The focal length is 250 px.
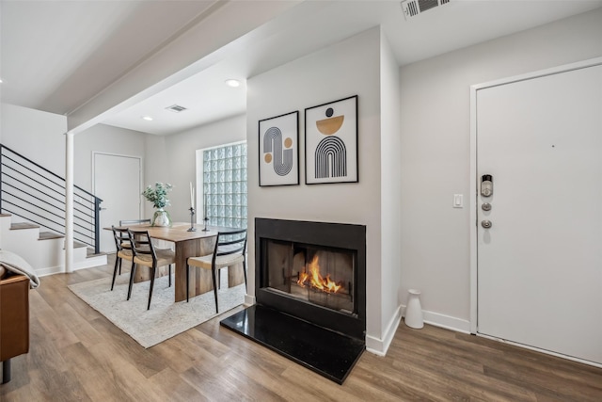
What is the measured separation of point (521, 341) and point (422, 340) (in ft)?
2.38

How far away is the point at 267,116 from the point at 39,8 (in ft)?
5.78

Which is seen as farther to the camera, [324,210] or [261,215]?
[261,215]

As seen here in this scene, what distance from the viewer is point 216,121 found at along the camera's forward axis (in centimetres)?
438

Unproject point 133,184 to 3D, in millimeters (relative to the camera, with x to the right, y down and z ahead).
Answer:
(-3719, -354, 5559)

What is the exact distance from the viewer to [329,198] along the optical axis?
2.08 meters

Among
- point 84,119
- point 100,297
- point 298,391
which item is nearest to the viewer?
point 298,391

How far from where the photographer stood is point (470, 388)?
1.50 m

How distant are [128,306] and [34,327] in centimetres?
67

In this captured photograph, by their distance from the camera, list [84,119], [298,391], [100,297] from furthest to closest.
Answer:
[84,119], [100,297], [298,391]

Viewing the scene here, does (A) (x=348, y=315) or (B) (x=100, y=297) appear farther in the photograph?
(B) (x=100, y=297)

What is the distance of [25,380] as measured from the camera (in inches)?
60.6

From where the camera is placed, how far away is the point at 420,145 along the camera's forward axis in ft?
7.61

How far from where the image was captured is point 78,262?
4.00m

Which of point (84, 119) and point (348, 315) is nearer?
point (348, 315)

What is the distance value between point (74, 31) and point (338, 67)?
7.08 feet

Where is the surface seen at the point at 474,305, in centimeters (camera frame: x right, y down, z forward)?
(145, 87, 210)

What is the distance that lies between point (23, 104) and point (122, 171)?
1967 mm

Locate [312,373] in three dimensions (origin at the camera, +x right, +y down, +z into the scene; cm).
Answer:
(8, 111, 162)

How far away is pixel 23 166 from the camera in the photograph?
4.05 m

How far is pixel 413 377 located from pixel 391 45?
96.8 inches

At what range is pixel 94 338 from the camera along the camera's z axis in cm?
200

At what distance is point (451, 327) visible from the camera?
218 centimetres
